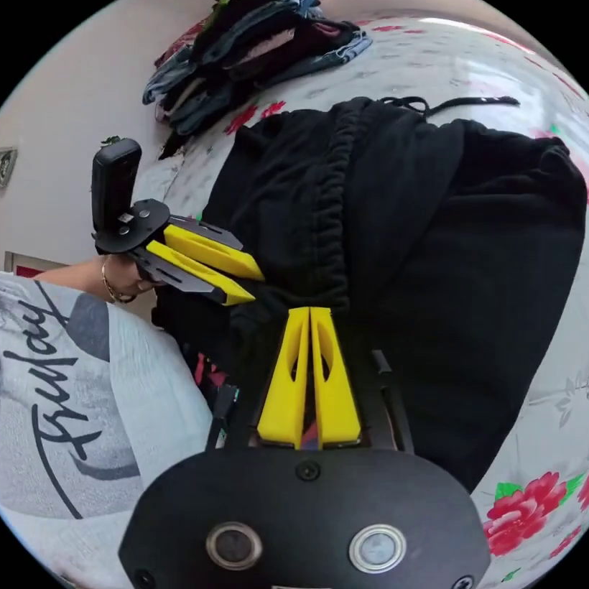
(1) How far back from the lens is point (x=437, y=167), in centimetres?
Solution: That's 11.3 cm.
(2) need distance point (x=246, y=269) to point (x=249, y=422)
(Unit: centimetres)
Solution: About 13.8 cm.
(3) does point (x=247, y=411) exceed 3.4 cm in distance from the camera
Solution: yes
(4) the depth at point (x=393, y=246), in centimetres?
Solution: Around 13.2 cm.
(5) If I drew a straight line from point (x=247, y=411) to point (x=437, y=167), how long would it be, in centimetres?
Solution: Looks like 19.3 cm.
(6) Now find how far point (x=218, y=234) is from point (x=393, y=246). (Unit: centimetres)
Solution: About 15.5 cm apart.
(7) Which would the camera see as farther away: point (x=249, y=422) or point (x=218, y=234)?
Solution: point (x=218, y=234)
